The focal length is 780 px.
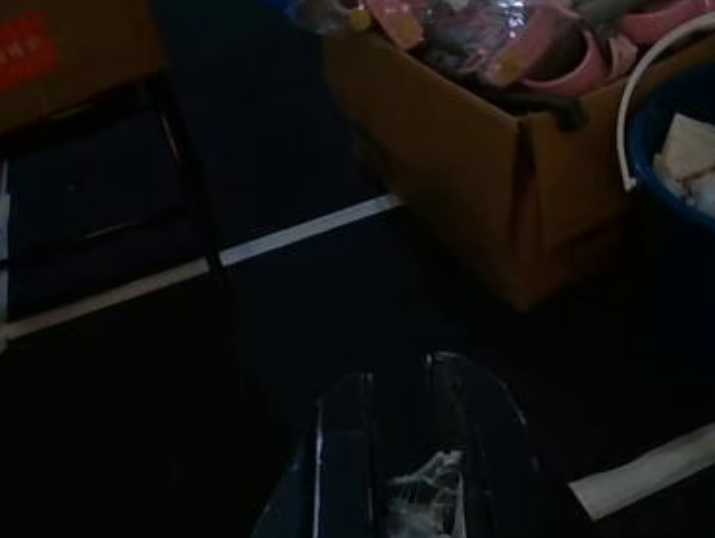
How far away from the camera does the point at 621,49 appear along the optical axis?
2.927ft

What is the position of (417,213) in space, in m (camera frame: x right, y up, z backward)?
(0.092, 0.087, -1.233)

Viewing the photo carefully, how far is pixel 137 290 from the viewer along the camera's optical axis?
4.098 ft

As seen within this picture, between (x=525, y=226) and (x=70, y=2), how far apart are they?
1.850 feet

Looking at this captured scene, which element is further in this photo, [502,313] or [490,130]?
[502,313]

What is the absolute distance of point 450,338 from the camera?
1049 millimetres

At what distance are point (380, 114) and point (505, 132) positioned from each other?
0.285 metres

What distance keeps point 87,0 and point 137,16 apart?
0.058m

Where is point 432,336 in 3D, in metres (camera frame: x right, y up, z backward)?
(0.100, -0.090, -1.058)

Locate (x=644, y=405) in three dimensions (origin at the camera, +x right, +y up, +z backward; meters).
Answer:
(0.331, -0.158, -0.915)

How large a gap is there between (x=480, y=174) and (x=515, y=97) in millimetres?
101

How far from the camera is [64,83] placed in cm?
87.5

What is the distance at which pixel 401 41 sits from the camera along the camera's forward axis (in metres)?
0.982

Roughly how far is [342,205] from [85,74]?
518mm

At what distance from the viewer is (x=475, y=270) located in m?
1.123

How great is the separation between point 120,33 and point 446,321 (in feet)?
1.784

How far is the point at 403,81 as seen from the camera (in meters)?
0.999

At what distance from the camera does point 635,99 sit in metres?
0.868

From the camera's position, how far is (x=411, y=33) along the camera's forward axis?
980mm
